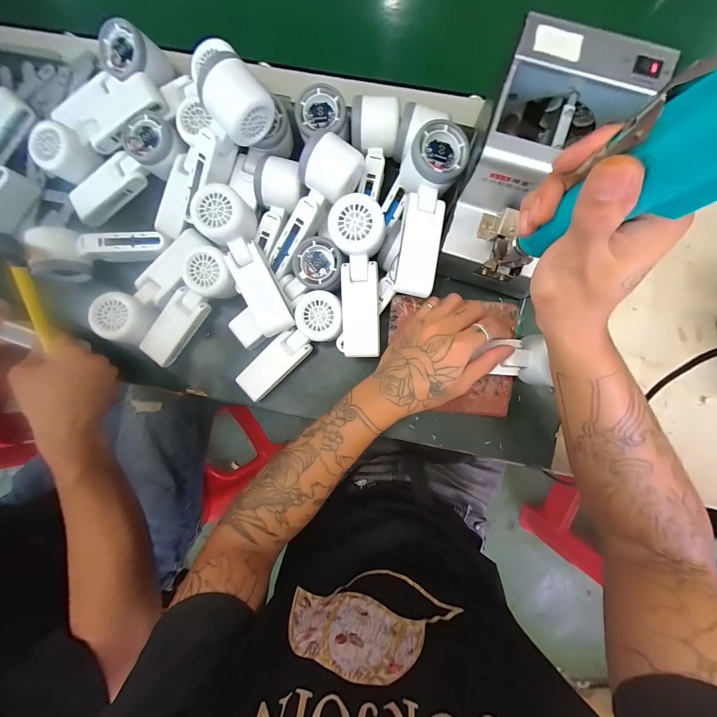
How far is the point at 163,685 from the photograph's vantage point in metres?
0.206

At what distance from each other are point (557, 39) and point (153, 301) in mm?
475

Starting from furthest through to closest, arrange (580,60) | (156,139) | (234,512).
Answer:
(156,139) → (234,512) → (580,60)

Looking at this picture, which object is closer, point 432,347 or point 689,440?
point 432,347

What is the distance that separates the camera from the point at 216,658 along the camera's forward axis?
0.743 ft

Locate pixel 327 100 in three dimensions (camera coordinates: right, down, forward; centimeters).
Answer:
(-3.6, -29.5, 34.7)

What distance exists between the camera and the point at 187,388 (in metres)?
0.404

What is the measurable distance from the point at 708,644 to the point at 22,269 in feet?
2.318

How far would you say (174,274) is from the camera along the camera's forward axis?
1.276 ft

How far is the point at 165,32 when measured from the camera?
23.24 inches

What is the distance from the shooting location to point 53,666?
31.8 cm

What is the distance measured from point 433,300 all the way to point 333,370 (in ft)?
0.518

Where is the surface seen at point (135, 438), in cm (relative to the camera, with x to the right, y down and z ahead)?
(-37.3, 13.4, 50.6)

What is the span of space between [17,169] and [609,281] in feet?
2.225

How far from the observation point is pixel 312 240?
348mm

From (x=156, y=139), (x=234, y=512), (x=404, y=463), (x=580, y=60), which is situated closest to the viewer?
(x=580, y=60)

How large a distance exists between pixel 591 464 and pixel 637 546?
0.077 m

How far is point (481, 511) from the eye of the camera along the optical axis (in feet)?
1.760

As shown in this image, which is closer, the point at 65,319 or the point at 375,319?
the point at 375,319

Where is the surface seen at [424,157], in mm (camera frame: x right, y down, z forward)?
(64, -196, 296)

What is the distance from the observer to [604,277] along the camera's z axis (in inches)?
7.23

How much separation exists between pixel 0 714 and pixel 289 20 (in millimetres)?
1270

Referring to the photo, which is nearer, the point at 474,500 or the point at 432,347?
the point at 432,347
